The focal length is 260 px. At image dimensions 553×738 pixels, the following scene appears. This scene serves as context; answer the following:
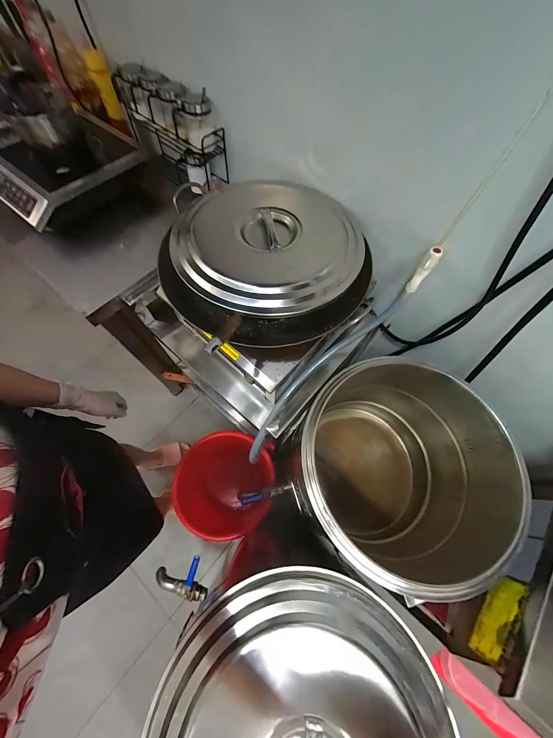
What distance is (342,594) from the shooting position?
410 millimetres

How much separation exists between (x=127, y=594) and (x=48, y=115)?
1.613 metres

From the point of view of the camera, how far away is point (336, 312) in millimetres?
586

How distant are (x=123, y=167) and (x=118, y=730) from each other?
77.13 inches

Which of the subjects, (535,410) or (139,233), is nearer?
(535,410)

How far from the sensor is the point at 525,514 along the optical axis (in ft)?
1.556

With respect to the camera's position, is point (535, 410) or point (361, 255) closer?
point (361, 255)

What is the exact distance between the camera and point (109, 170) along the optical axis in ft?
2.841

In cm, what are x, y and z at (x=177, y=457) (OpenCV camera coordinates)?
(-46.6, 41.4, 120.0)

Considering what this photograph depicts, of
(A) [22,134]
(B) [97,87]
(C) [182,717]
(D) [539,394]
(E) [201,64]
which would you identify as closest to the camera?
(C) [182,717]

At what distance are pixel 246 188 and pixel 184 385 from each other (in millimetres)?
1002

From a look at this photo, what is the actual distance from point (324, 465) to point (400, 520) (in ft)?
0.888

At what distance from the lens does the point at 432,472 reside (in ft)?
2.350

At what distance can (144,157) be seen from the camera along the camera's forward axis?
88.2 cm

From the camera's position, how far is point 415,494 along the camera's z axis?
0.794m

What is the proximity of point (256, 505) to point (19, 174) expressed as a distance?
1422 mm

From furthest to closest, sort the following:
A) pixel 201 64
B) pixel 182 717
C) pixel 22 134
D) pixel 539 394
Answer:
pixel 22 134
pixel 539 394
pixel 201 64
pixel 182 717

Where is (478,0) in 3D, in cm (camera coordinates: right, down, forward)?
(17.0, -31.0, 21.6)

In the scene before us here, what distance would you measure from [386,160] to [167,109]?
0.642 metres

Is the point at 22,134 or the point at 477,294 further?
the point at 22,134

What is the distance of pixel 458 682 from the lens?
1.917 ft

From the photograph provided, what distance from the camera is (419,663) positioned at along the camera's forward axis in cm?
38.2

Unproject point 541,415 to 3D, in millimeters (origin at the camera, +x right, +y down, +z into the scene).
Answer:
(653, 114, 632)
